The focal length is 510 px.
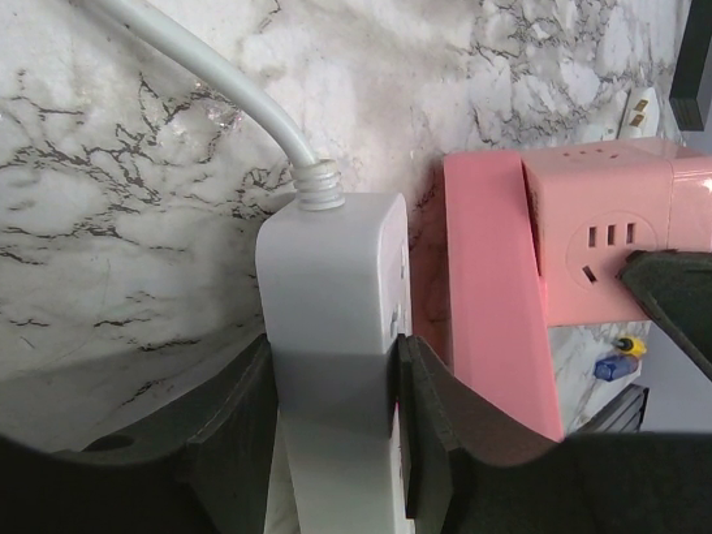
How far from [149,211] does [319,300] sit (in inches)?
1.86

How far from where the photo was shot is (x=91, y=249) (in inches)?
4.62

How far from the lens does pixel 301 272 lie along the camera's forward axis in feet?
0.398

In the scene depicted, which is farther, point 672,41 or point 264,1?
point 672,41

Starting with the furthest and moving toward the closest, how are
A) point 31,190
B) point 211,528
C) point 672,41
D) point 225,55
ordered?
point 672,41
point 225,55
point 31,190
point 211,528

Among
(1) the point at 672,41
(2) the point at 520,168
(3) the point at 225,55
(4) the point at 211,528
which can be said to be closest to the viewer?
(4) the point at 211,528

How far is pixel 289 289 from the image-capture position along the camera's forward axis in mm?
124

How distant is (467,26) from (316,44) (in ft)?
0.303

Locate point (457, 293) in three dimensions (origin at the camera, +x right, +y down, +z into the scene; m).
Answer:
(0.034, 0.009, 0.170)

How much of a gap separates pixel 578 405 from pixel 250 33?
1.510 feet

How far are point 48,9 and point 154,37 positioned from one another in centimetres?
2.0

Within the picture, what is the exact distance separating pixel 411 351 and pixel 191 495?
0.234 feet

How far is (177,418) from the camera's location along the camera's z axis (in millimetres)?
86

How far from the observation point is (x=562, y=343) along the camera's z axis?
1.321 ft

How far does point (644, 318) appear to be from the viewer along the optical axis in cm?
18.3

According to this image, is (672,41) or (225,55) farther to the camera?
(672,41)

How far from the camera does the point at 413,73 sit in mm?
196

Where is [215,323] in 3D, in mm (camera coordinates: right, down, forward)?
(-40, 16, 147)

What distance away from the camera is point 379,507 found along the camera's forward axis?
0.482 ft

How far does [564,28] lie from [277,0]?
0.218 metres

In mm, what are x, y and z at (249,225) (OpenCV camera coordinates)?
(-31, -12, 150)

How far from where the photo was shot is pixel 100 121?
114mm

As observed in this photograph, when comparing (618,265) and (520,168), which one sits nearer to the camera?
(618,265)
